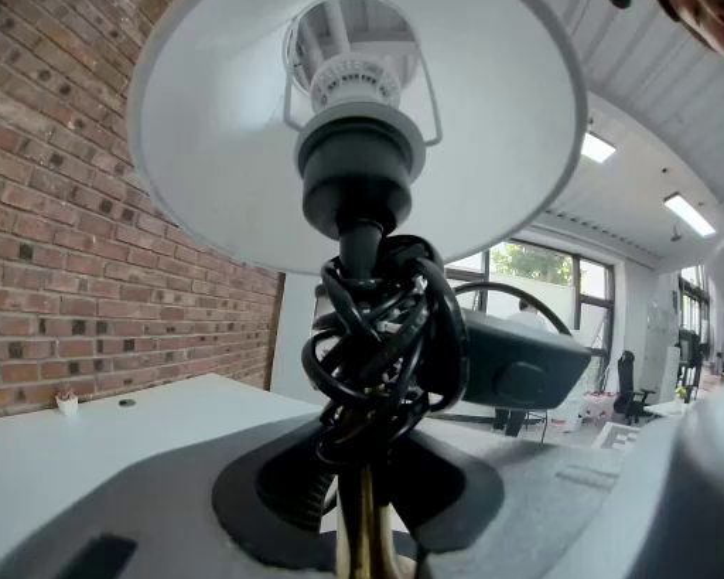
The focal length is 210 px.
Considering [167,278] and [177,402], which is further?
[167,278]

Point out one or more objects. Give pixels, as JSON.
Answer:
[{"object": "brass stem", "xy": [366, 554]}]

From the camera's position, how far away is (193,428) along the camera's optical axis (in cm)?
43.3

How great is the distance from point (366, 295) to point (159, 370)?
976 mm

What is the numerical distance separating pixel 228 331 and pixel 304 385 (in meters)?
0.636

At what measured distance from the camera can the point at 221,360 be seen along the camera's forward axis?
95.6 cm

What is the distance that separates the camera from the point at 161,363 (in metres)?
0.608

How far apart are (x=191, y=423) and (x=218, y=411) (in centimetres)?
11.9

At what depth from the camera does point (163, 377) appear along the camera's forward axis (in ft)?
1.996

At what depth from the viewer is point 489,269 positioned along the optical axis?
9.659 ft

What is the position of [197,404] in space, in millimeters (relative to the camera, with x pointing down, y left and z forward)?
(389, 576, 565)

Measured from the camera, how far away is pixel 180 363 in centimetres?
69.9

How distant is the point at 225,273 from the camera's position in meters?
0.954

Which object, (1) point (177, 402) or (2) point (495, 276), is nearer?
(1) point (177, 402)

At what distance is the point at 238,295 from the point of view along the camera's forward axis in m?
1.068

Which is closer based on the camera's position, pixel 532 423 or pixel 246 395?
pixel 246 395

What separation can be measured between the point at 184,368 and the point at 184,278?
0.394m

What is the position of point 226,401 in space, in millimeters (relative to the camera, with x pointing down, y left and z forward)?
(413, 509, 653)
